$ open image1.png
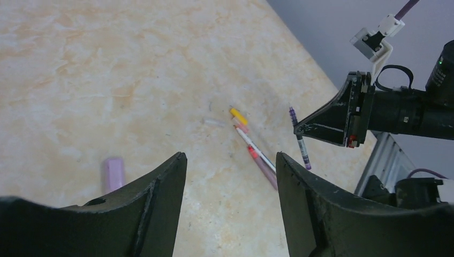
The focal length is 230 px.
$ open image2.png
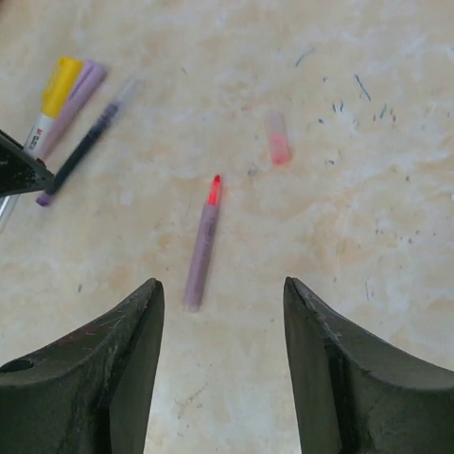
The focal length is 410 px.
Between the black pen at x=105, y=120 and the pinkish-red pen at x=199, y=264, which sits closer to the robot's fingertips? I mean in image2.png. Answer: pinkish-red pen
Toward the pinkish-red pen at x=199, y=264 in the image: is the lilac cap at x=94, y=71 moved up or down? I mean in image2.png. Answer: down
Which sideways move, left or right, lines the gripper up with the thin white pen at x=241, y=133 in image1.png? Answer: right
